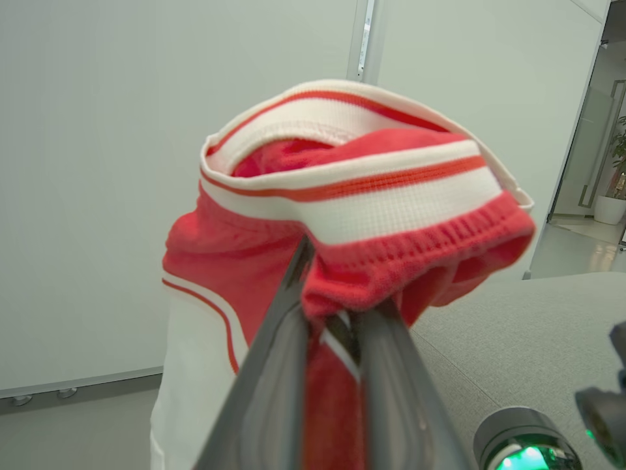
Checking: how far is the surface at (530, 128) from my camera right now? Answer in centimetres.
=> ~111.0cm
What's the distance from my viewpoint to the surface at (157, 215)? Answer in centimetres.
=> ~70.1cm
camera to the surface at (450, 338) distance pls
Answer in centimetres.
=> ~56.3cm
